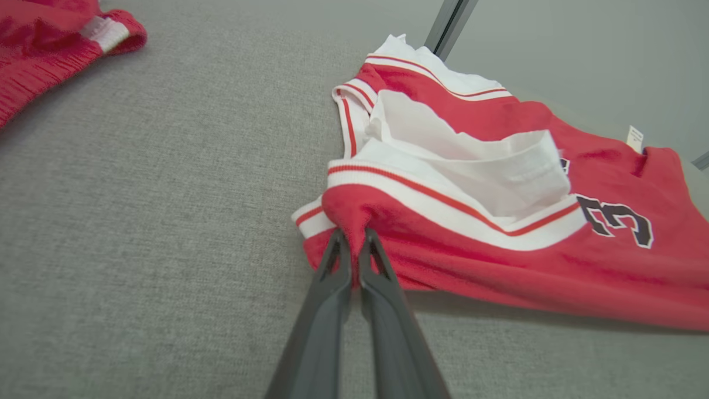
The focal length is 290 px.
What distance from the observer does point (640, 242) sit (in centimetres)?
20.7

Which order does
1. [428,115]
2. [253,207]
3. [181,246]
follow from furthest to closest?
1. [428,115]
2. [253,207]
3. [181,246]

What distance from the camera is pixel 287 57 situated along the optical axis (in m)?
0.26

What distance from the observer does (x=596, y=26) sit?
628 mm

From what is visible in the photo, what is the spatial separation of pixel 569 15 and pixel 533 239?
72.1cm

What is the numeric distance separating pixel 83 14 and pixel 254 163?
0.448 feet

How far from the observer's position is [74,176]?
13.7 centimetres

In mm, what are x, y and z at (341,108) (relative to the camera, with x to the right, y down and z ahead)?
(-10, -68, 221)

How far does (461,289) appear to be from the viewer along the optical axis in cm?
14.1

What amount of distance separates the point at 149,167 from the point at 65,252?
2.08 inches

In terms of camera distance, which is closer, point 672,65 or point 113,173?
point 113,173

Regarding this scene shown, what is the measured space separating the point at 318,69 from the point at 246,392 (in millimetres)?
241

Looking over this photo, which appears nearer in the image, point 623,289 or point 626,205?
point 623,289

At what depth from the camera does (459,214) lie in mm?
146

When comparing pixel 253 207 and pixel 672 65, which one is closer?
pixel 253 207

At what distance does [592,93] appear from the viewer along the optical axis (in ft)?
2.45

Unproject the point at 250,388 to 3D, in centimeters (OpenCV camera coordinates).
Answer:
(-4.1, 7.5, 10.8)

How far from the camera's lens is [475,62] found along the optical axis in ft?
2.32

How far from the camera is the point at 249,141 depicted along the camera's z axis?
0.18 metres

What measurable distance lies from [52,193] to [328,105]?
16.6cm

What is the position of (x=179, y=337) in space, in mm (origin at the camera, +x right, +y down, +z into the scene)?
(-70, 55, 111)

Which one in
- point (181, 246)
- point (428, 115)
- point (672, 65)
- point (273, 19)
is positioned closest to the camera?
point (181, 246)

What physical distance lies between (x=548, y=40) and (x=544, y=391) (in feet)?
2.57
